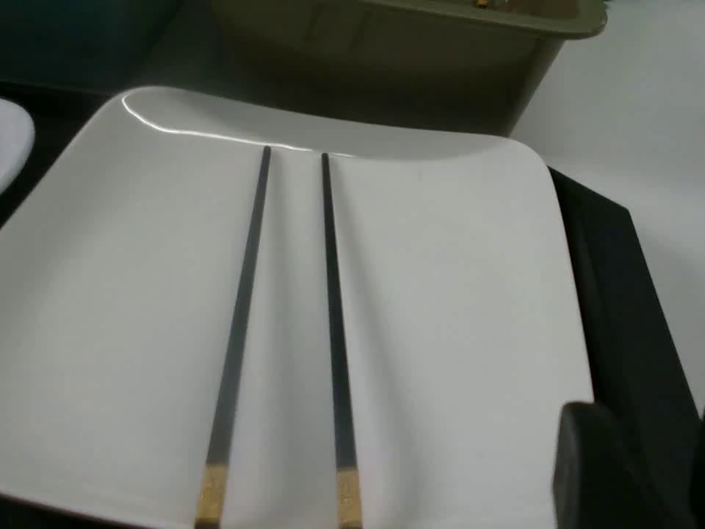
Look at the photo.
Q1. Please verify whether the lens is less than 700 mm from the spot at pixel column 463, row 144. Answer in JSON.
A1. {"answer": true}

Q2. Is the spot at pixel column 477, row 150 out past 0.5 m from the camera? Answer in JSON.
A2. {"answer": false}

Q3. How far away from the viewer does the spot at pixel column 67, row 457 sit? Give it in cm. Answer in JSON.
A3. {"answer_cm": 21.7}

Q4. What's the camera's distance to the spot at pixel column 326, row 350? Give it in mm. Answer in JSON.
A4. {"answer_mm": 257}

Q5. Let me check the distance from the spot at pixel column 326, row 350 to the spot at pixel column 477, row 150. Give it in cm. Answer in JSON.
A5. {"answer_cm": 15.3}

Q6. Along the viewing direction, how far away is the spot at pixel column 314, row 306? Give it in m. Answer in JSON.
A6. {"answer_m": 0.273}

